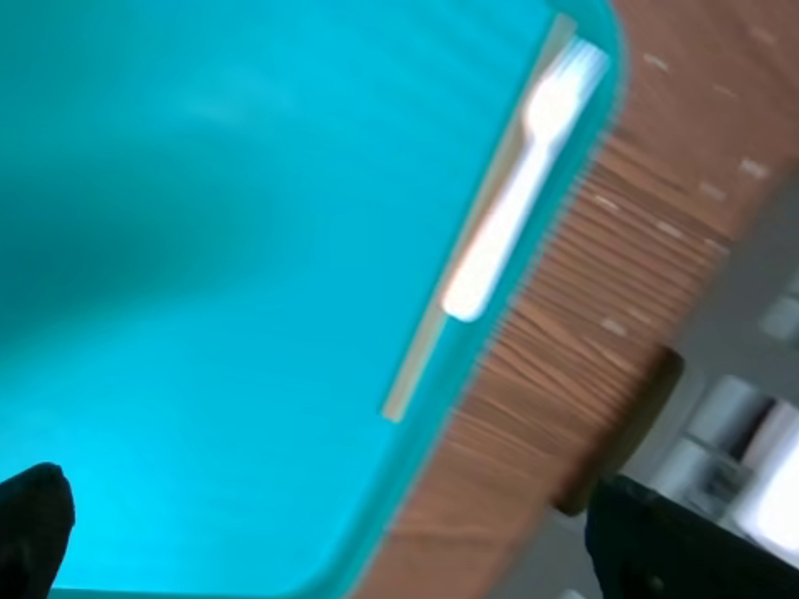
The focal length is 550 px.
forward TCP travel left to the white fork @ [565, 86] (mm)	240
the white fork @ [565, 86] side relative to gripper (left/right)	right
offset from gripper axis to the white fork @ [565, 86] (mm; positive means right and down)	[125, -49]
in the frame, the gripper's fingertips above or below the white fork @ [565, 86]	below
